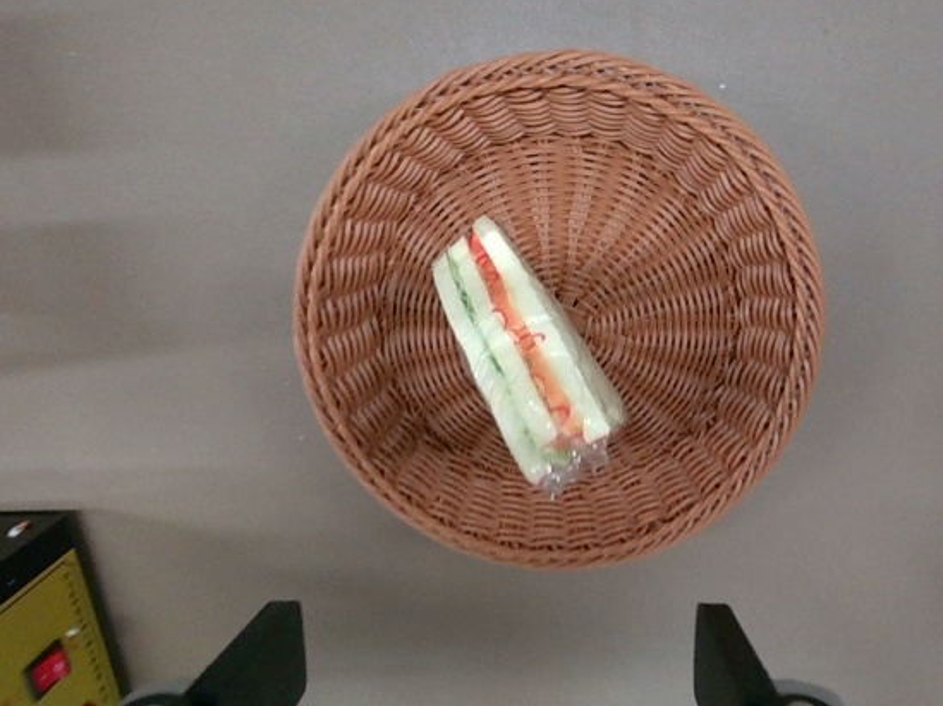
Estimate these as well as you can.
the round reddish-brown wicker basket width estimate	29 centimetres.
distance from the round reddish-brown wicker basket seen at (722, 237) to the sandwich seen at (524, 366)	15 centimetres.
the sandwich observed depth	33 centimetres.
